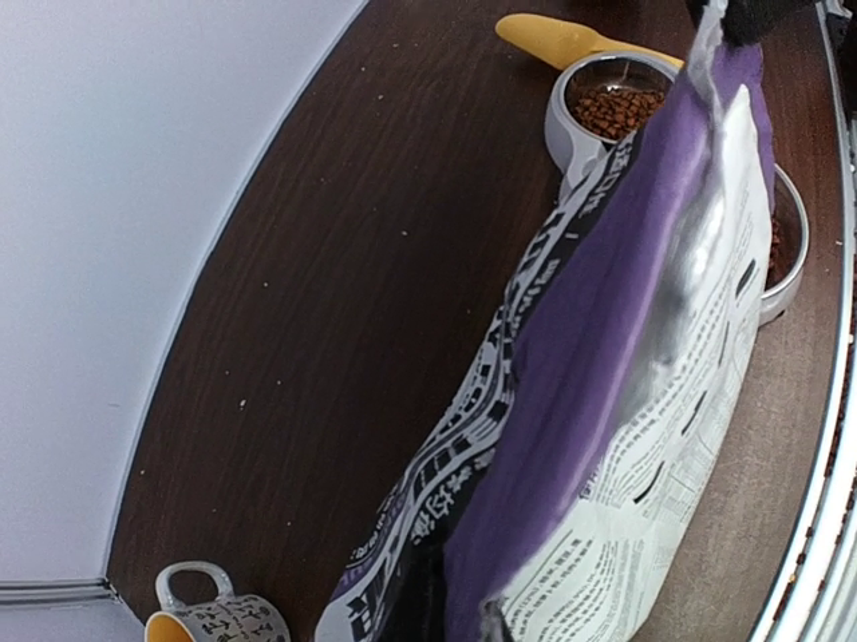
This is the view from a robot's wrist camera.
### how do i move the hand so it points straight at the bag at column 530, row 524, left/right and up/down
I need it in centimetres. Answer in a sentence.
It needs 1.5 cm to the right and 2.8 cm up.

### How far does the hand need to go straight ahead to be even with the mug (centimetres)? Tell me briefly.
Estimated 12.0 cm.

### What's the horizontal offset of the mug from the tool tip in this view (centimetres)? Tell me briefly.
About 18.4 cm to the left.

